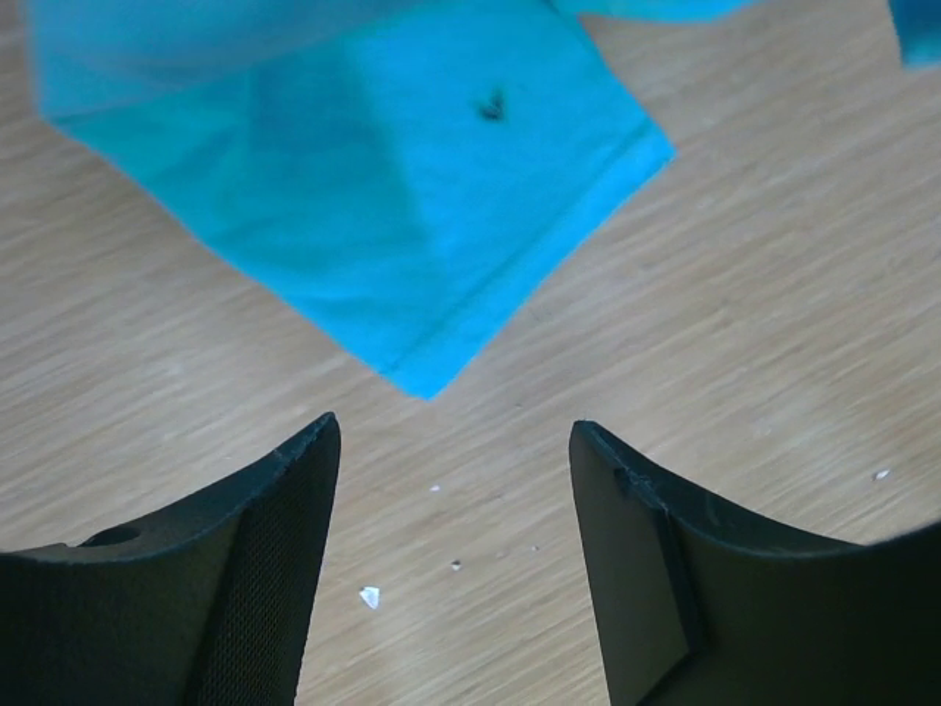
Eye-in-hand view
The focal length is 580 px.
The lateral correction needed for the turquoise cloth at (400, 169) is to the left.
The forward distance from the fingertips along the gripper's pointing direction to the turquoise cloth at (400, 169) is 0.11 m.
